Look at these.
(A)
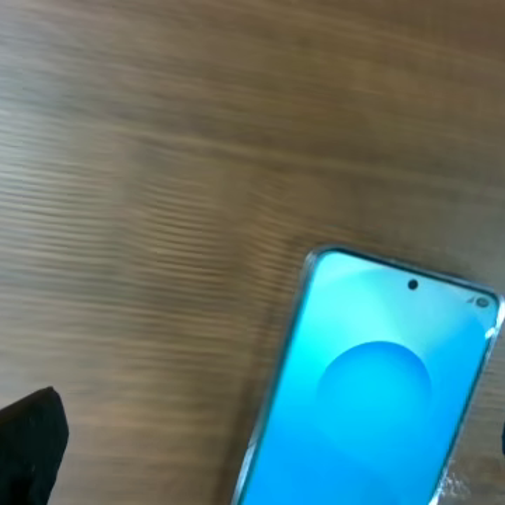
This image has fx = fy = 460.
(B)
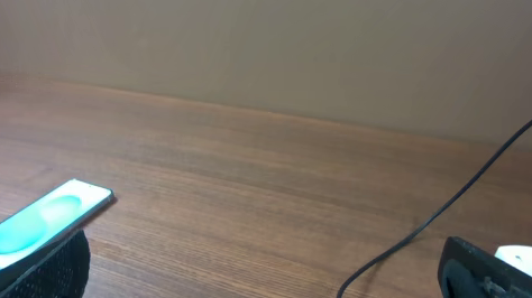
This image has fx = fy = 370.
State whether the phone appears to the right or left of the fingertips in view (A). Right
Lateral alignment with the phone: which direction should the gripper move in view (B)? Left
